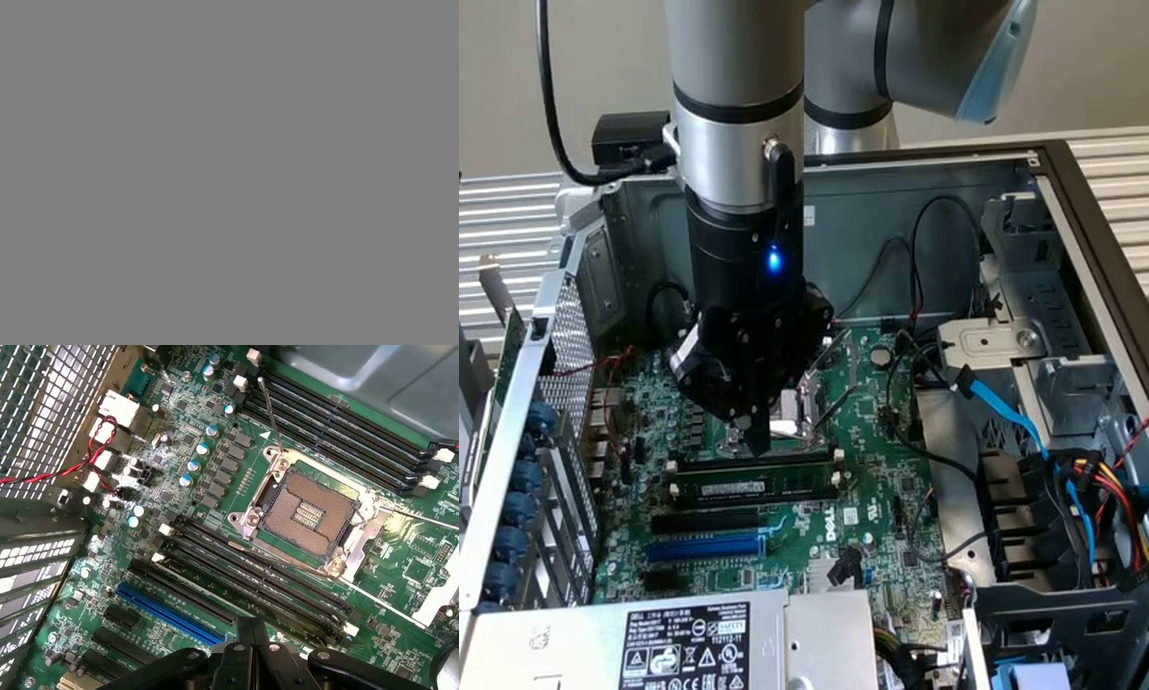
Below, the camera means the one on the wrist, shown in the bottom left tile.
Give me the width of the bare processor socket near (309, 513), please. 0.058 m
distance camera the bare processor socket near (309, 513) 0.212 m
